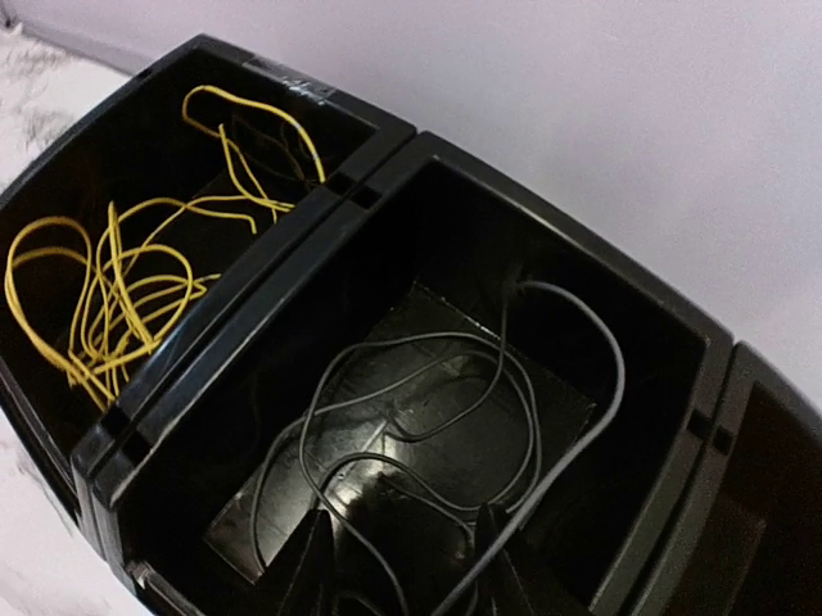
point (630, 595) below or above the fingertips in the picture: below
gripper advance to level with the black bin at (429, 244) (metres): 0.096
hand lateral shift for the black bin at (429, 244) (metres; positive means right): 0.010
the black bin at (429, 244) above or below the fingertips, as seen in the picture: above
